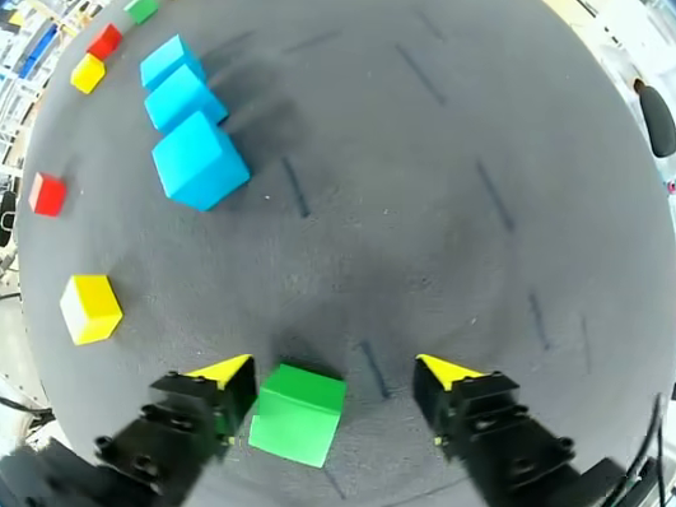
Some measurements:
The green cube at (297, 415) is at a depth of 3.1 inches.
By my estimate, the spot at (232, 364) is 3.3 inches from the camera.
The distance from the spot at (204, 161) to the spot at (485, 231) is 4.8 inches.
The camera sees the spot at (493, 260) at a depth of 4.1 inches.
From where the picture was taken, the spot at (252, 136) is about 4.7 inches away.
The estimated distance from the green cube at (297, 415) to the spot at (493, 260) is 4.0 inches.
By my estimate, the spot at (485, 231) is 4.2 inches from the camera.
In this photo, of the spot at (204, 161) and the spot at (136, 400), the one closer to the camera is the spot at (204, 161).
